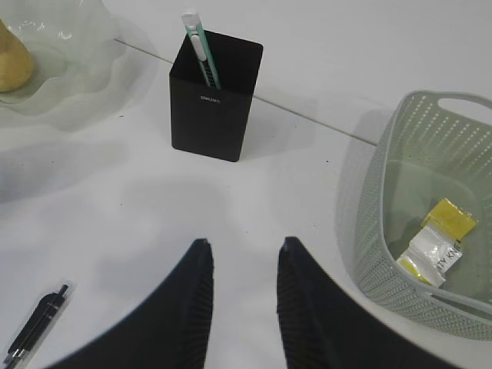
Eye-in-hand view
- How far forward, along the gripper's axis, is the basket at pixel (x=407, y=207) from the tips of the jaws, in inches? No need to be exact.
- ~9 in.
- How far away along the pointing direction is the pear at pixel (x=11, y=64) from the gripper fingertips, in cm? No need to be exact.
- ~31 cm.
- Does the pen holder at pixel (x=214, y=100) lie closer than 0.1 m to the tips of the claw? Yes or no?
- No.
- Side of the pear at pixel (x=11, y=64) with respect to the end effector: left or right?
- Left.
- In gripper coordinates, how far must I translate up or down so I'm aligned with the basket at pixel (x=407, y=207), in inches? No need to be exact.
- 5 in down.
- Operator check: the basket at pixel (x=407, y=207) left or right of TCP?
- Right.
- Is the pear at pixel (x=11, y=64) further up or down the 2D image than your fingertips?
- Up.
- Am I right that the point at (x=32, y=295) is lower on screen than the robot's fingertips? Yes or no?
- Yes.
